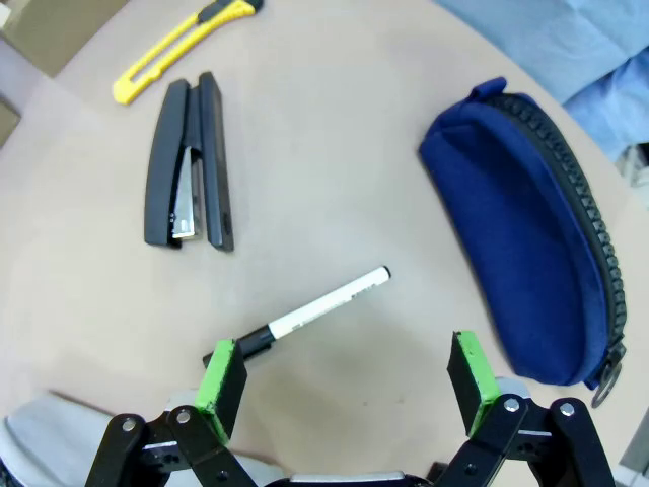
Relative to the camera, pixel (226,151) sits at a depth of 0.25 meters.
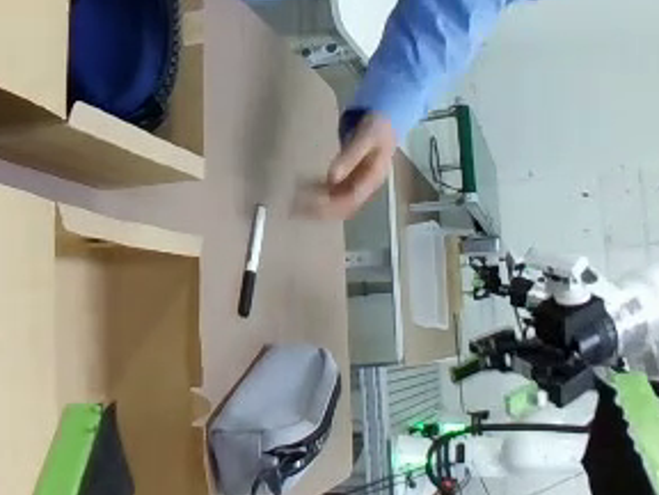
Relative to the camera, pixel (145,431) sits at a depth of 0.59 meters.
